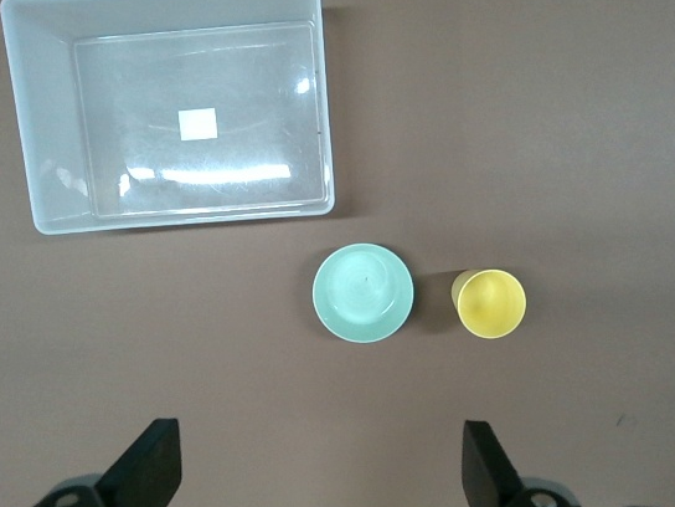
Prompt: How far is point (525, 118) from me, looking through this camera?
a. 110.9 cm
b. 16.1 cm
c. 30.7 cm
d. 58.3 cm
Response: d. 58.3 cm

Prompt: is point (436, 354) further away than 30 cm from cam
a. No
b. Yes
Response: b. Yes

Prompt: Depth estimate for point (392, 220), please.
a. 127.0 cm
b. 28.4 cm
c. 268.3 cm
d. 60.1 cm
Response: d. 60.1 cm

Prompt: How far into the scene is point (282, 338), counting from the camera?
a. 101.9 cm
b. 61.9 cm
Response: b. 61.9 cm

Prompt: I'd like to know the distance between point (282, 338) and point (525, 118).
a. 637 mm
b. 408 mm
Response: b. 408 mm

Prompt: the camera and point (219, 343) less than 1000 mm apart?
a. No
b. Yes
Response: b. Yes

